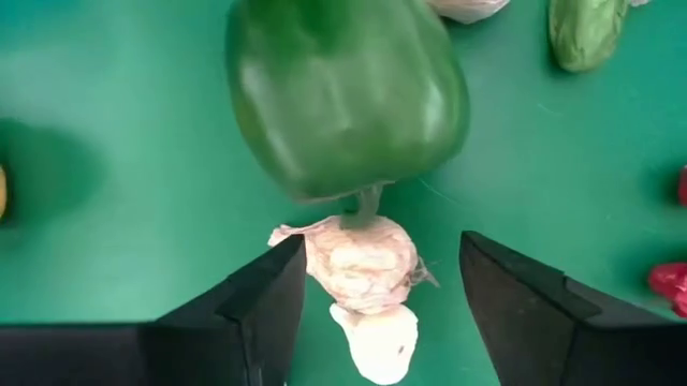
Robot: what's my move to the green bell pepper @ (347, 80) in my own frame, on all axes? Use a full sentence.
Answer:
Measured from the fingertips in the gripper frame, the green bell pepper @ (347, 80) lies 0.9 cm to the left, 5.1 cm up and 0.3 cm forward.
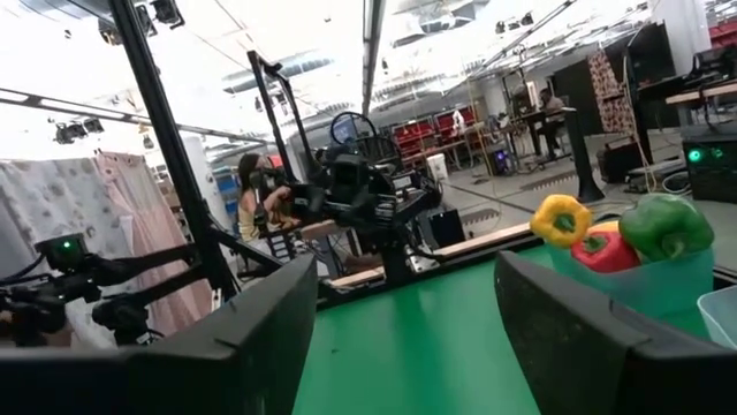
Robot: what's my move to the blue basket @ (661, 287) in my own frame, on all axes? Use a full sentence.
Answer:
Measured from the fingertips in the gripper frame, the blue basket @ (661, 287) lies 31.6 cm to the right, 17.3 cm down and 25.8 cm forward.
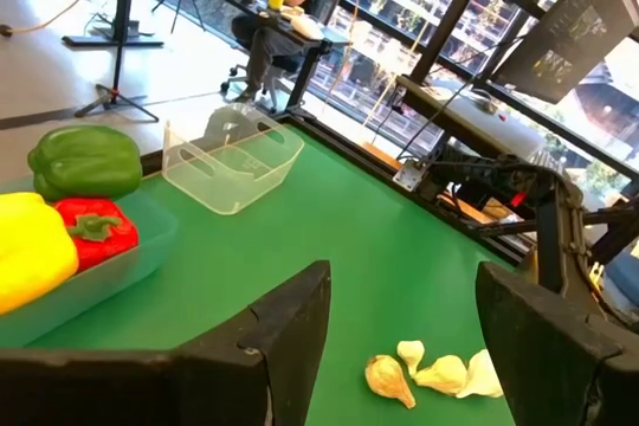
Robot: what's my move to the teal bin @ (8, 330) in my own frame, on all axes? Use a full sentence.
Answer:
Measured from the fingertips in the gripper frame, the teal bin @ (8, 330) lies 27.4 cm to the left, 12.1 cm down and 14.0 cm forward.
